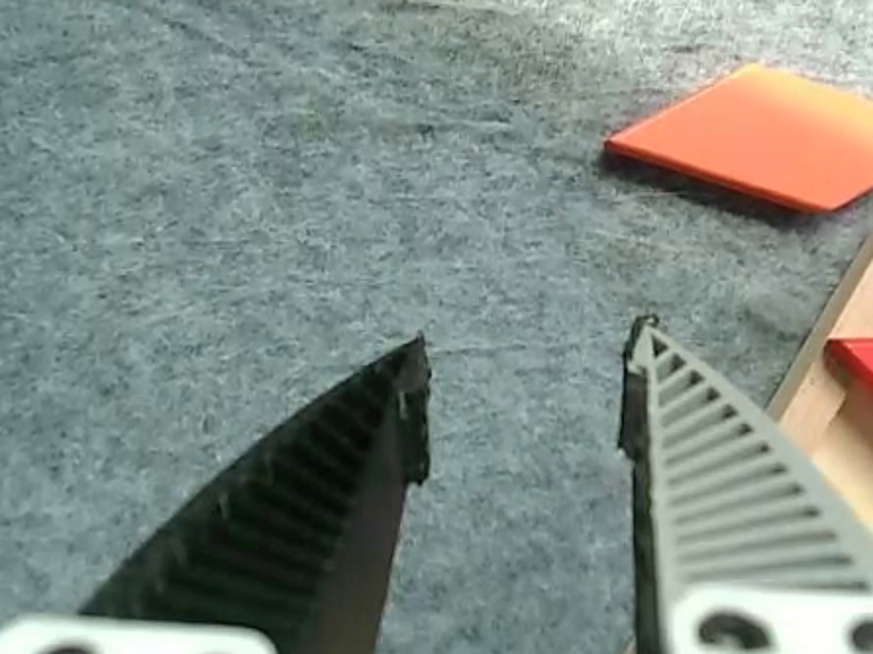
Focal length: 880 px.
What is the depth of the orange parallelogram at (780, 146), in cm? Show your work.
Physical size: about 2.6 cm
Endpoints: (764, 199), (802, 77)
Size in pixels = sqrt((802 - 764)^2 + (199 - 77)^2) = 128 px
Distance from the camera = focal length * physical size / size in pixels = 880 * 2.6 / 128 = 17.9 cm
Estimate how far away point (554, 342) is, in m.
0.186
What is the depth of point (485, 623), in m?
0.182
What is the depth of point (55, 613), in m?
0.176
